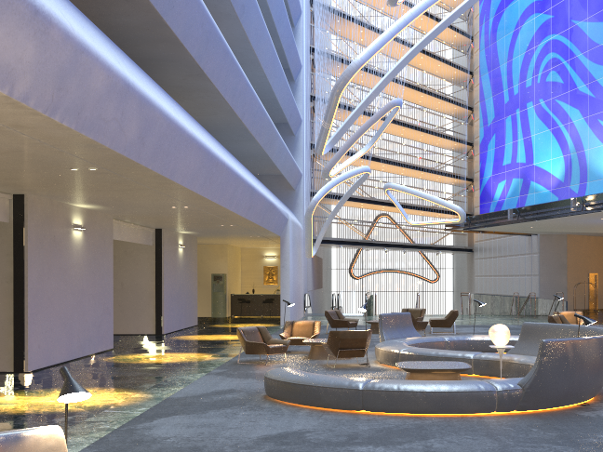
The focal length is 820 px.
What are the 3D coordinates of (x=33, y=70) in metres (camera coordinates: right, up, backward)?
(-2.49, 1.45, -7.96)

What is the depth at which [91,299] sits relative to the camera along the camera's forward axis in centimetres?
1976

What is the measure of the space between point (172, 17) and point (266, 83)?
17770 millimetres

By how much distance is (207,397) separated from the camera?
40.6 ft

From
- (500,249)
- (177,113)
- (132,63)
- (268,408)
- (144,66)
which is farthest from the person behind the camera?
(500,249)

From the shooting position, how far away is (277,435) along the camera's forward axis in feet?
30.4

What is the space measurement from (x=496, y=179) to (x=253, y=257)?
13.2 m

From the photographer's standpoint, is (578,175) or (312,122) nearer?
(578,175)

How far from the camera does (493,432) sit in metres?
9.35

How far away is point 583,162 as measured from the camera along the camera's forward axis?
31989 millimetres

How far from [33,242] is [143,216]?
566 centimetres

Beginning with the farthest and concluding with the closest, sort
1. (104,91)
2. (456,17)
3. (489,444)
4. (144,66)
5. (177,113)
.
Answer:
(456,17) → (144,66) → (177,113) → (104,91) → (489,444)

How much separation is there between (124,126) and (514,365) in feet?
25.1

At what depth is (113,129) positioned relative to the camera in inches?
415

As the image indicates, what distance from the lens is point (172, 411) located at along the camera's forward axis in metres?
11.1

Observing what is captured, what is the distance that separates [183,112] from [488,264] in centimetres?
4303

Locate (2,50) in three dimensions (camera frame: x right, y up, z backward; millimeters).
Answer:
(-2545, 1487, -7294)

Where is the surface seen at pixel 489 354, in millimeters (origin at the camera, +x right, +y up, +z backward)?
(3394, -2319, -14596)

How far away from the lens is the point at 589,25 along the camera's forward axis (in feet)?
105

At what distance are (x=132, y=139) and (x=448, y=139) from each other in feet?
157

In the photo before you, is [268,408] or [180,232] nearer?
[268,408]

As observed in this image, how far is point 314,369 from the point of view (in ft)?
52.8
